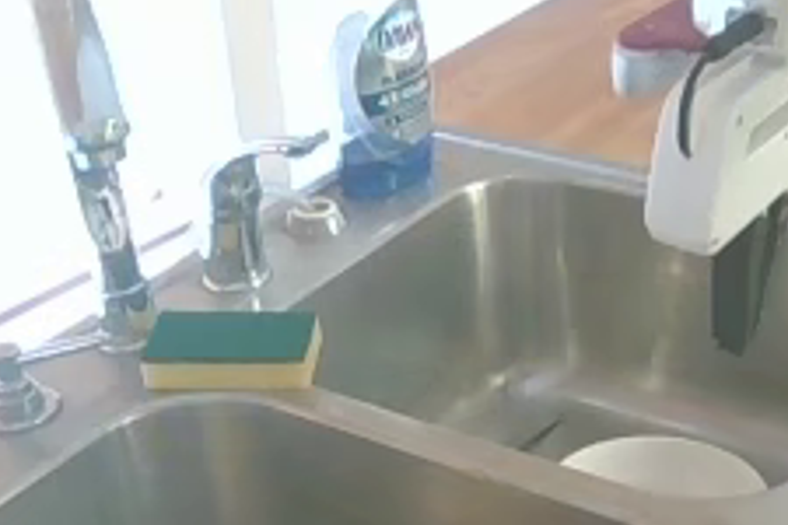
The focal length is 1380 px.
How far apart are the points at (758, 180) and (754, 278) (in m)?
0.077
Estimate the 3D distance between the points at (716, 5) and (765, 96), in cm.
4.9
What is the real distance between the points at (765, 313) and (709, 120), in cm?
17.6
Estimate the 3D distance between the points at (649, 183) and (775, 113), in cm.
7.6
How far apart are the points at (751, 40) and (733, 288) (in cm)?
14.4
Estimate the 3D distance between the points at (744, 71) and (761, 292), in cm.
15.9
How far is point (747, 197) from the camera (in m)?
0.644
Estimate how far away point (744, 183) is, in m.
0.635
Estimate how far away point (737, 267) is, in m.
0.709
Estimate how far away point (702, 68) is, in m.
0.594
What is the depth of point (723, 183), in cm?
61.2
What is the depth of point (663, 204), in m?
0.623
